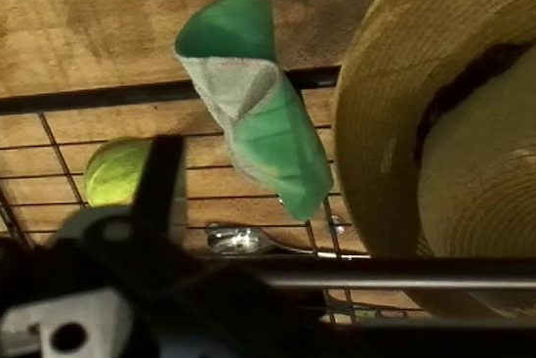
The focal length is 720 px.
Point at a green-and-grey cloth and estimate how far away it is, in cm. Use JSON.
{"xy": [256, 111], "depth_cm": 45.6}
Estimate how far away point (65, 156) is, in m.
0.786
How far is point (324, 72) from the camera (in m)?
0.476
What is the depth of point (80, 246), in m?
0.113
